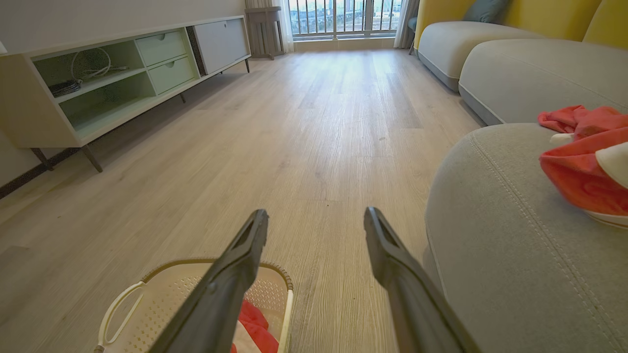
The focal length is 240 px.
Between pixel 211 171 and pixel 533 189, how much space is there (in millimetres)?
1047

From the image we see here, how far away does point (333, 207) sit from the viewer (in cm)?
81.8

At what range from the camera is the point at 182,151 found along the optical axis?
1.24 metres

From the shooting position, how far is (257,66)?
2.86 m

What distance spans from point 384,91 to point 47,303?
196.5 centimetres

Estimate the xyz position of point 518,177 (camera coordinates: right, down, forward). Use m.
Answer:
(0.278, 0.001, 0.323)

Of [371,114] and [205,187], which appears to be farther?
[371,114]

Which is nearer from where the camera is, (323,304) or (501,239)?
(501,239)

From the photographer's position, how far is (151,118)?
1.68 m

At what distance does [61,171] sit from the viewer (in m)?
1.17

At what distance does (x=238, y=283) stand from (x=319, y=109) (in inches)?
62.04

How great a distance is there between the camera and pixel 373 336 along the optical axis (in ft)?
1.63

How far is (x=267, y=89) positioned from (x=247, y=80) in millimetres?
449

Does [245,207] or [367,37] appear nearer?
[245,207]

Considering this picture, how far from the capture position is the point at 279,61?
119.46 inches

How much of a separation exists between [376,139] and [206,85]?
186.0 centimetres

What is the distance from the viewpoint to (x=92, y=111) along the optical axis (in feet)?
4.18

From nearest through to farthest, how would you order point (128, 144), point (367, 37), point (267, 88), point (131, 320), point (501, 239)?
point (501, 239) < point (131, 320) < point (128, 144) < point (267, 88) < point (367, 37)

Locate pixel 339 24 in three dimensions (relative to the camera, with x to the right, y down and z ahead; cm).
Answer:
(39.7, -227.5, 359.7)

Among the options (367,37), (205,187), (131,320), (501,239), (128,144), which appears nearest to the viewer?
(501,239)

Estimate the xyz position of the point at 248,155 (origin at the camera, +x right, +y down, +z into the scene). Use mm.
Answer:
(-305, -102, 1154)

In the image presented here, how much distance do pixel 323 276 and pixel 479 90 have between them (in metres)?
1.23

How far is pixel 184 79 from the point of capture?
1611mm
